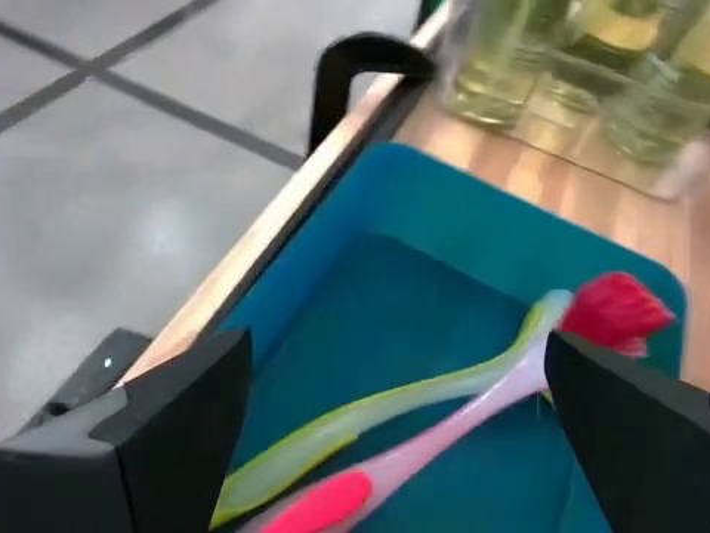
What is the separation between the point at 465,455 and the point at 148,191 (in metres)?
1.412

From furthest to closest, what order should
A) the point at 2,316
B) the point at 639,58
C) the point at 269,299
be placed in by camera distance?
the point at 2,316 → the point at 639,58 → the point at 269,299

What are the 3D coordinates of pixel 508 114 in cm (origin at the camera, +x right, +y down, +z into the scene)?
(13.1, -12.9, 40.6)

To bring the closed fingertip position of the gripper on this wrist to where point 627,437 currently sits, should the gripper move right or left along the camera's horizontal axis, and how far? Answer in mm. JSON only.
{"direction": "right", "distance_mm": 34}

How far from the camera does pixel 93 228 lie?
4.376 feet

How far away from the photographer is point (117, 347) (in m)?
0.603

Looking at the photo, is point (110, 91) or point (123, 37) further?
point (123, 37)

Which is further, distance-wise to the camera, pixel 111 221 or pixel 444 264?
pixel 111 221

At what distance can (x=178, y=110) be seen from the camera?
5.507ft

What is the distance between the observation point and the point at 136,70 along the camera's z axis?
5.863ft

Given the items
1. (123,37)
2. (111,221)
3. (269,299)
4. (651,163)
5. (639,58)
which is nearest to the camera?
(269,299)

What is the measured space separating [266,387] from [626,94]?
343mm

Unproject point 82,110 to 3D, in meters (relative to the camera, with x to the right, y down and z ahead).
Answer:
(-0.913, -0.522, 1.617)

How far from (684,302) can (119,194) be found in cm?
147.9

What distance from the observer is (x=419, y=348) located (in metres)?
0.272

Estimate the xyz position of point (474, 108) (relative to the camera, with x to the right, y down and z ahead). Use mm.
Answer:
(102, -134, 407)

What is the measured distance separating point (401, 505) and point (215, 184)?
4.579 feet

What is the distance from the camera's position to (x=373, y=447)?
0.764 feet

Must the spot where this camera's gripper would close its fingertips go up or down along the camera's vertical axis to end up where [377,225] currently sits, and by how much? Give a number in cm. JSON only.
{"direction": "up", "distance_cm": 4.7}

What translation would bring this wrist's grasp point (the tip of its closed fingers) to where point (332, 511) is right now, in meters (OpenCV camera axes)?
(-0.022, 0.079, 0.083)

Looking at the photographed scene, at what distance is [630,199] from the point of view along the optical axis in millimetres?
384

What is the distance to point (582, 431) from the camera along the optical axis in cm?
9.2

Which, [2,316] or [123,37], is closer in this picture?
[2,316]

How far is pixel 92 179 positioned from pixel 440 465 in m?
1.503

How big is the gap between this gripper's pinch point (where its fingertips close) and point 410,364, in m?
0.161

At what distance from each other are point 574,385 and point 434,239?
0.714ft

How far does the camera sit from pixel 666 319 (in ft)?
0.678
